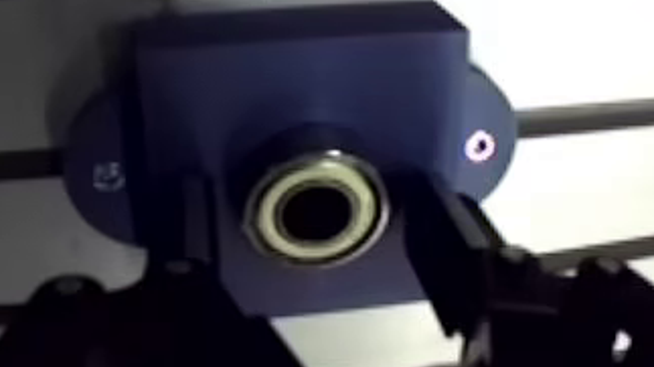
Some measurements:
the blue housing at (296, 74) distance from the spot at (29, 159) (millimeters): 79
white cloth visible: 0
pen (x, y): not in view
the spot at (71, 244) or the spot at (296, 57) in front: spot at (296, 57)
